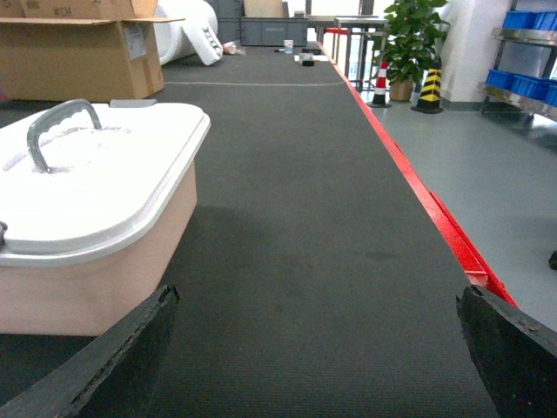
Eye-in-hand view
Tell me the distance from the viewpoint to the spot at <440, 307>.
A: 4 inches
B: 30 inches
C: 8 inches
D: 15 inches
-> D
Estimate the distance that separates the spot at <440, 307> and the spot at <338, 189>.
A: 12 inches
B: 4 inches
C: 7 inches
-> A
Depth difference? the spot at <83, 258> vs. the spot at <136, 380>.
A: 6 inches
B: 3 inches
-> A
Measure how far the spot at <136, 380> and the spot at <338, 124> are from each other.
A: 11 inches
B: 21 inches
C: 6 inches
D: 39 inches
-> D
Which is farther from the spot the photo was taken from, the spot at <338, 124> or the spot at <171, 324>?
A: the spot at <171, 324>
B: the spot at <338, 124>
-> B
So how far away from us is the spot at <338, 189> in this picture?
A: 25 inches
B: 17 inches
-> A
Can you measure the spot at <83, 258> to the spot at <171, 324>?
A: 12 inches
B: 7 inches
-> B
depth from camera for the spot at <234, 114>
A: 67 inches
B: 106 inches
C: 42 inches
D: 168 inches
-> C
